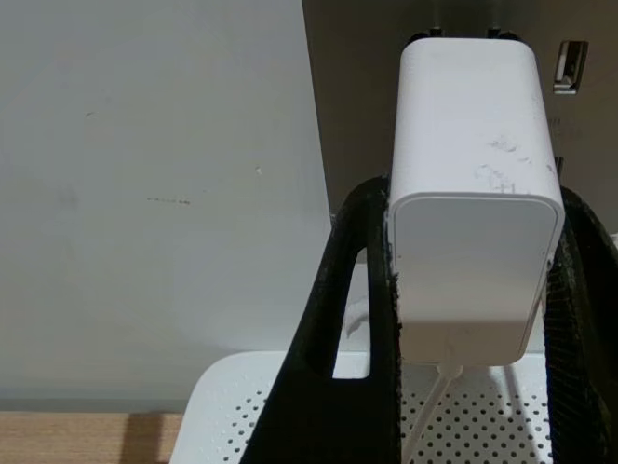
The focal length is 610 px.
in the picture how much farther away the point at (167, 132) is than the point at (330, 88)
Measure in cm. -> About 2.9 cm.
Between the point at (252, 262) and the point at (513, 134), which is nearer the lens? -> The point at (513, 134).
Measure how far the point at (513, 134) and the point at (241, 403) are from each other. Measure in cm. -> About 15.7 cm.
checking depth order, the point at (165, 429) or the point at (241, 403) nearer the camera? -> The point at (241, 403).
How far from the camera would you say the point at (160, 303) is in cm? -> About 22.5 cm.
